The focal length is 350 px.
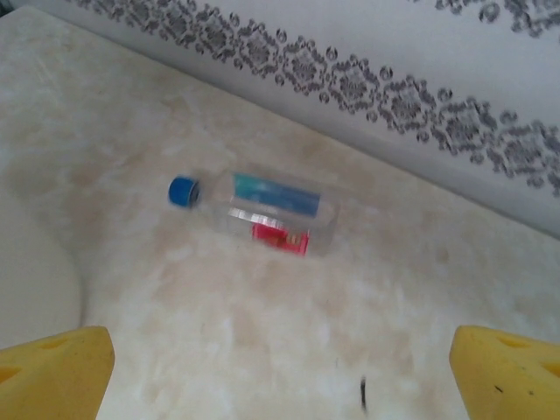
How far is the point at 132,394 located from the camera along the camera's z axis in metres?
0.277

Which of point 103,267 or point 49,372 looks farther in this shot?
point 103,267

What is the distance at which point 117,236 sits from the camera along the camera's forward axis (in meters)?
0.349

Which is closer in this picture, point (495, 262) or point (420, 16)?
point (420, 16)

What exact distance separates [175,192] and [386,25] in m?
0.247

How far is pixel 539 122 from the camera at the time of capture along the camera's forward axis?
30.0 centimetres

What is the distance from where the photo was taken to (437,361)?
29.5 cm

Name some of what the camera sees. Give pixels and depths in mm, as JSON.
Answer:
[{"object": "loose bottle", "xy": [273, 216], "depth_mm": 320}]

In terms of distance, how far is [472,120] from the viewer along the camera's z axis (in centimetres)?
33.0

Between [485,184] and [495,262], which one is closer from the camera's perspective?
[495,262]

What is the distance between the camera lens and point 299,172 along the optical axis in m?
0.395

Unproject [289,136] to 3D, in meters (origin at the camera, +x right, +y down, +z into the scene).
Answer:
(0.011, -0.095, 0.424)

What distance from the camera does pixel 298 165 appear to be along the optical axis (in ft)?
1.314

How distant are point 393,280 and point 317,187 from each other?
0.128m

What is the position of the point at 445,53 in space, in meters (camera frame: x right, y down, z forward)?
(0.144, -0.140, 0.297)

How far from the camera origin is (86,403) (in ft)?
0.269

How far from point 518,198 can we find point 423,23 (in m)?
0.214

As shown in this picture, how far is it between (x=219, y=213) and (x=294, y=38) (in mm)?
201
